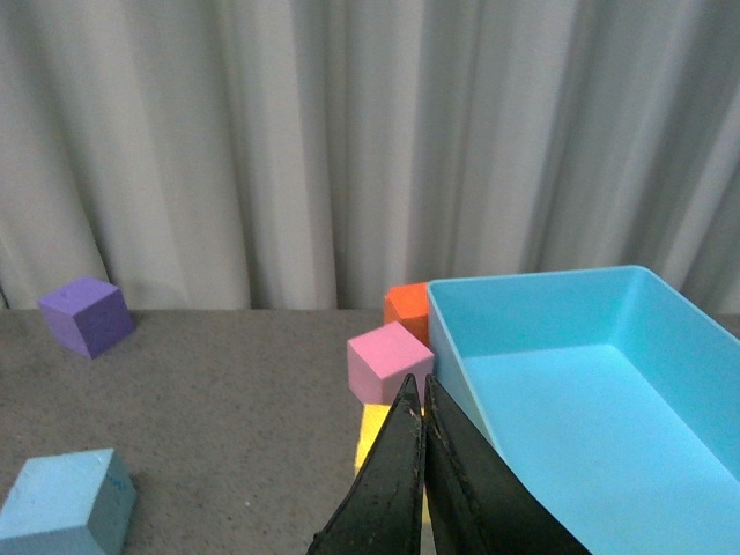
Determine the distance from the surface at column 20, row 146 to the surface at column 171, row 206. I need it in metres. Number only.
0.157

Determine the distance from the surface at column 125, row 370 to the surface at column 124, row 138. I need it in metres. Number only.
0.248

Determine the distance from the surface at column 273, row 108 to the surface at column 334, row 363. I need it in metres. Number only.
0.278

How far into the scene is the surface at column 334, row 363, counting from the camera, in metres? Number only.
0.506

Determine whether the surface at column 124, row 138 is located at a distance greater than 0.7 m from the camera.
no

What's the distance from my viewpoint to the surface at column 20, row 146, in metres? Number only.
0.472

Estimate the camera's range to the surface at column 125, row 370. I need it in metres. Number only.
0.498

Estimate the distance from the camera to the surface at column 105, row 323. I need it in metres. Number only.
0.514

